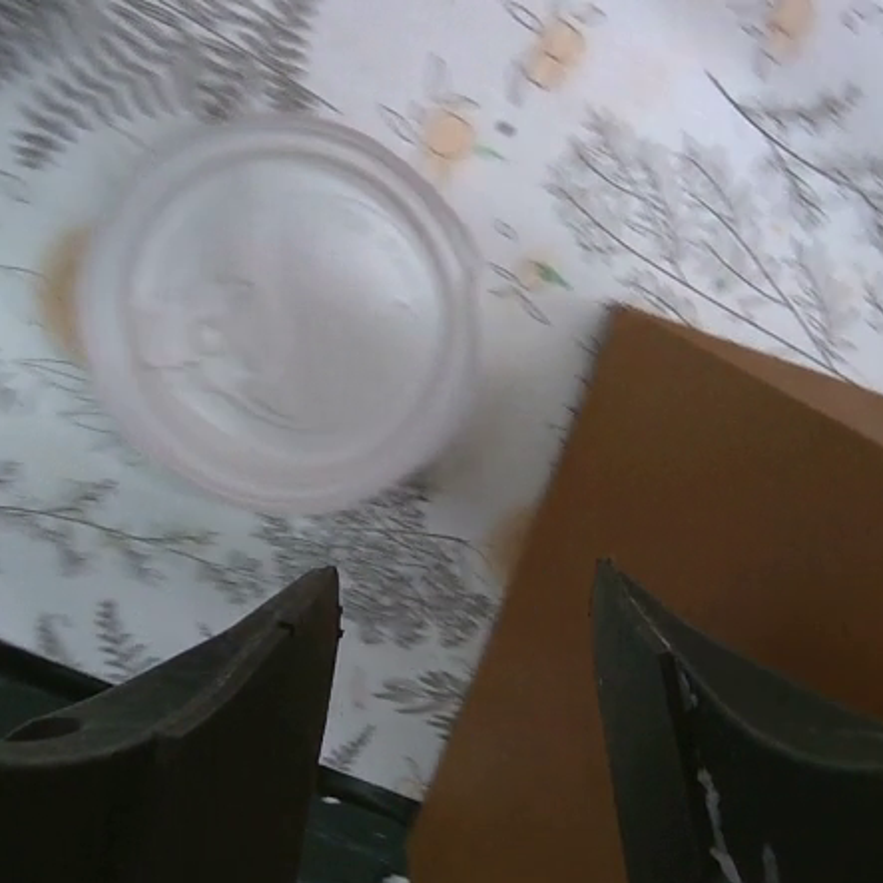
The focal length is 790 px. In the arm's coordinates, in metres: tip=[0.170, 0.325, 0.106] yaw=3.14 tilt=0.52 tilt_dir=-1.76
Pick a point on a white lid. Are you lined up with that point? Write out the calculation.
White lid: pixel (278, 299)
Where the gripper would land: (436, 443)
Gap right in the picture ≈ -0.040 m
Gap up in the picture ≈ 0.046 m
Picture right, in the arm's axes = (cos(yaw), sin(yaw)) = (cos(3.14), sin(3.14)) = (-1.000, 0.002)
Picture up, in the arm's axes = (-sin(yaw), cos(yaw)) = (-0.002, -1.000)
Move = gap right × picture right + gap up × picture up = -0.040 × (-1.000, 0.002) + 0.046 × (-0.002, -1.000) = (0.040, -0.046) m
Target = tip + move = (0.170, 0.325) + (0.040, -0.046) = (0.210, 0.279) m
Length of the move = √(0.040² + (-0.046)²) = 0.061 m
Lined up (within 0.02 m)? 0.061 ≥ 0.02, so no
